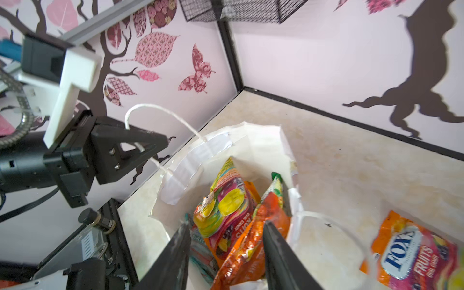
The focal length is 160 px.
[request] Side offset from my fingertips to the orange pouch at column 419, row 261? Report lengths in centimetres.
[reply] 32.1 cm right.
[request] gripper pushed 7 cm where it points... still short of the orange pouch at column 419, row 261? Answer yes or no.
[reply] Yes.
